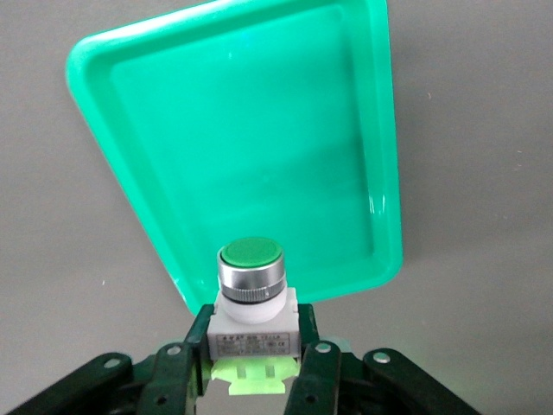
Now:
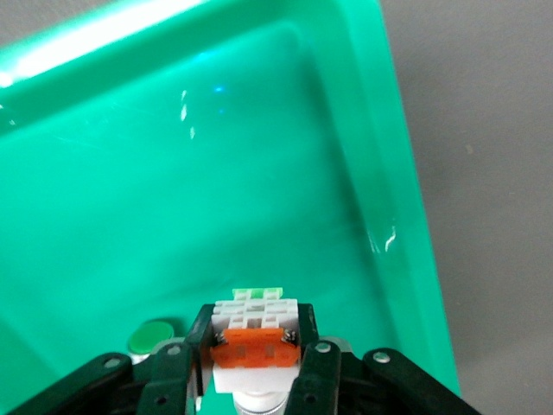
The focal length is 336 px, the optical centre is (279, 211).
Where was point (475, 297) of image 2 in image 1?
[423, 194]
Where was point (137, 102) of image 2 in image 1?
[251, 37]
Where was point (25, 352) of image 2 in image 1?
[154, 179]
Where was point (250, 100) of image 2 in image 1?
[310, 45]
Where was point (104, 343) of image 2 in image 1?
[198, 183]
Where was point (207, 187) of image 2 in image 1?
[277, 93]
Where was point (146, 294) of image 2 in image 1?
[229, 154]
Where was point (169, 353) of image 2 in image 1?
on the gripper
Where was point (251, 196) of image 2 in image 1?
[300, 103]
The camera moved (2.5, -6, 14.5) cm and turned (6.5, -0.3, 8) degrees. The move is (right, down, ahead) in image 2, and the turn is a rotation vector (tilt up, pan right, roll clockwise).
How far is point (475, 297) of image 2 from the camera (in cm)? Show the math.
In image 1: (423, 194)
Lens distortion: small
With the camera's turn undone = (423, 194) rotated by (-6.5, 0.3, -8) degrees = (424, 212)
Parallax in y = 212 - 297 = -85 px
Pixels from centre = 212 - 211 = 1 px
Depth = (focal length × move down - pixels from centre × move ahead) / parallax = (336 × (-6) - 1 × 14.5) / (-85) = (-2016 - 14.5) / (-85) = -2030.5 / (-85) = 23.9 cm
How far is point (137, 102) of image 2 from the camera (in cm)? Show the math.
In image 1: (251, 37)
Lens distortion: small
With the camera's turn undone = (251, 37) rotated by (-6.5, 0.3, -8) degrees = (234, 88)
Parallax in x = 234 - 137 = 97 px
Pixels from centre = 234 - 279 = -45 px
Depth = (focal length × move right - pixels from centre × move ahead) / parallax = (336 × 2.5 - (-45) × 14.5) / 97 = (840 - (-652.5)) / 97 = 1492.5 / 97 = 15.4 cm
